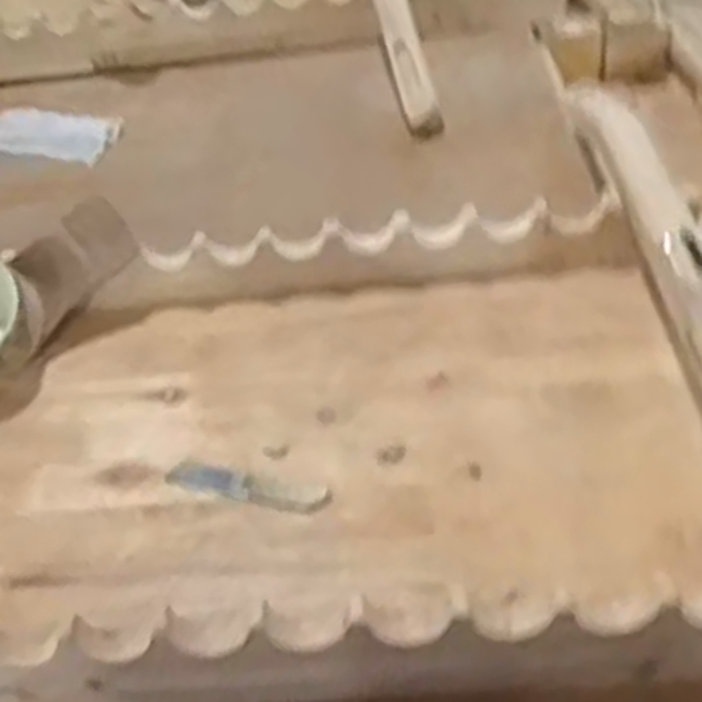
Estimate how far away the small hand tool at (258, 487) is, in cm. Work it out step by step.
Edges: (168, 472), (327, 503)
Actual span parallel to the image plane ≈ 10.1 cm
Span in the image = √((327 − 168)² + (503 − 472)²) = 162 px
Focal length ≈ 1100 px
Depth = focal length × actual span ÷ span in the image = 1100 × 10.1 ÷ 162 = 68.6 cm
